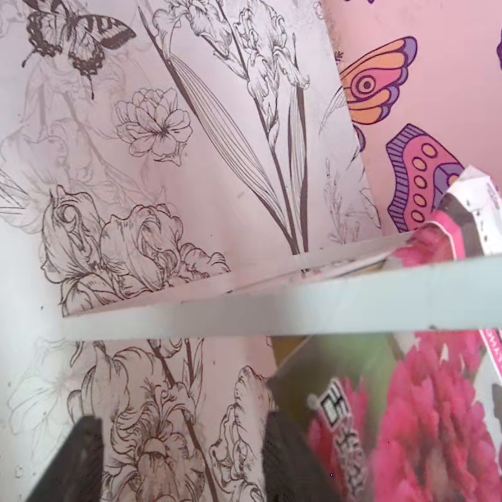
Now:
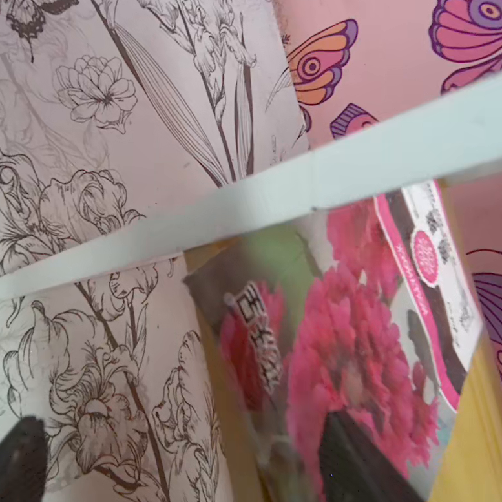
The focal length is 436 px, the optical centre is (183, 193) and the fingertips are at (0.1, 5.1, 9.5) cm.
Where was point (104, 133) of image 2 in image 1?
[161, 166]
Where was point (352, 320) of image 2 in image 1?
[435, 403]
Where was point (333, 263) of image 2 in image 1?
[415, 341]
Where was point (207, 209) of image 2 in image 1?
[298, 301]
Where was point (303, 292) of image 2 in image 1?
[385, 381]
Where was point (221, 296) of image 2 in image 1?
[305, 399]
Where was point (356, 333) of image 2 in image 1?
[439, 417]
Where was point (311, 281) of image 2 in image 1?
[394, 366]
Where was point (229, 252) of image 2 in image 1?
[313, 344]
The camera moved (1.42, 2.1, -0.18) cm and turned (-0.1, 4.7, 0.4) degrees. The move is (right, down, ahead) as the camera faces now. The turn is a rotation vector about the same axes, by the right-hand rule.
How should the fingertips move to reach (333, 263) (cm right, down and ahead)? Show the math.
Same point in image 1: (415, 341)
Lens distortion: small
With the camera's turn undone = (415, 341) rotated by (0.1, -4.7, -0.4) degrees = (372, 333)
Shift in y = 333 - 263 = 70 px
Pixels from centre = 333 - 193 = 140 px
Depth = (focal length * move down - pixels from centre * move ahead) / shift = (436 * 2.1 - 140 * (-0.18)) / 70 = (915.6 - (-25.2)) / 70 = 940.8 / 70 = 13.4 cm
Right of the camera ≈ 4.6 cm
Down from the camera ≈ 2.0 cm
From the fingertips = (right, down, depth) - fingertips = (4.6, 2.0, 13.4) - (0.1, 5.1, 9.5) = (4.5, -3.1, 3.9) cm
Between the fingers? no
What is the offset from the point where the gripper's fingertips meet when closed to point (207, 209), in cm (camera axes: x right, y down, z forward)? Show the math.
Same point in image 1: (298, 301)
Lens distortion: small
With the camera's turn undone = (298, 301) rotated by (0.1, -4.7, -0.4) degrees = (261, 298)
Shift in y = 298 - 209 = 89 px
Pixels from centre = 298 - 193 = 105 px
Depth = (focal length * move down - pixels from centre * move ahead) / shift = (436 * 2.1 - 105 * (-0.18)) / 89 = (915.6 - (-18.9)) / 89 = 934.5 / 89 = 10.5 cm
Right of the camera = (x - centre x) * depth / focal length = (207 - 183) * 10.5 / 436 = 0.6 cm
Down from the camera = (y - centre y) * depth / focal length = (209 - 193) * 10.5 / 436 = 0.4 cm
From the fingertips = (right, down, depth) - fingertips = (0.6, 0.4, 10.5) - (0.1, 5.1, 9.5) = (0.5, -4.7, 1.0) cm
Between the fingers? no
